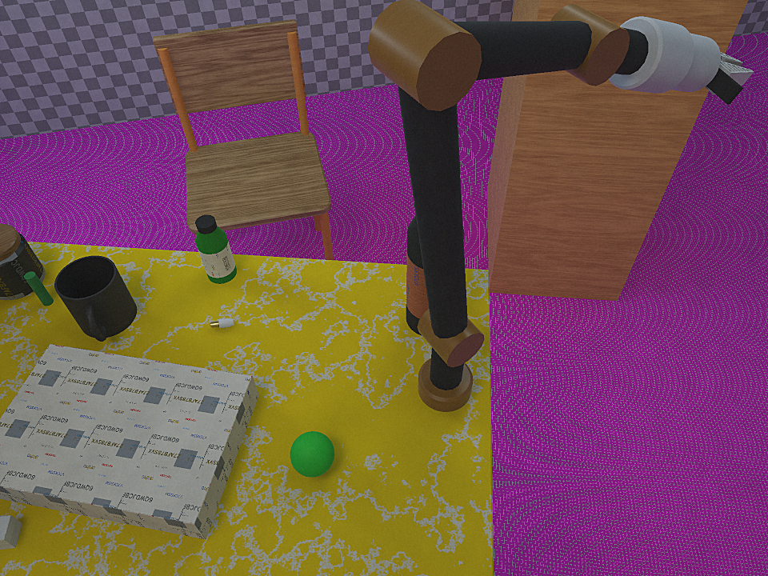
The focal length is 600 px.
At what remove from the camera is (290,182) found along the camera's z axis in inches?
75.44

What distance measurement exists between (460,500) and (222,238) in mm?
524

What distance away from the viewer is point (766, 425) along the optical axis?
184.1cm

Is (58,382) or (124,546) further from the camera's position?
(58,382)

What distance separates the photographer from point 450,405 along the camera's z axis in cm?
81.8

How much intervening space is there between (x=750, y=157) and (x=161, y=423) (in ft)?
9.24

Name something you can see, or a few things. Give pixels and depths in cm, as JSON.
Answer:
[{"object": "cylinder", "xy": [38, 288], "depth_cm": 94.3}, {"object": "box", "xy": [124, 438], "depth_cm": 76.1}]

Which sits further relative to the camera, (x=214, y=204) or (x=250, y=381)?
(x=214, y=204)

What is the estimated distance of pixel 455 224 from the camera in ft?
1.86

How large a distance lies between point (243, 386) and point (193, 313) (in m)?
0.21

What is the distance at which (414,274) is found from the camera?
830mm

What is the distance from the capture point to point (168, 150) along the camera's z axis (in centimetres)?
280.1

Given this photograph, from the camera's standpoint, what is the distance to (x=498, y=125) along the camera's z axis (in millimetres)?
2261

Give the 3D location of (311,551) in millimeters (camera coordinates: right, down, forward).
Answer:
(-86, 314, 718)

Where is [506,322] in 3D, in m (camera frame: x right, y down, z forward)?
(0.431, 0.119, 2.115)

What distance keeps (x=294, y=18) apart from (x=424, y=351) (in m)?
2.34

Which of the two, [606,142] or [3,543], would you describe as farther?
[606,142]

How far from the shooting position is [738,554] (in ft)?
5.25
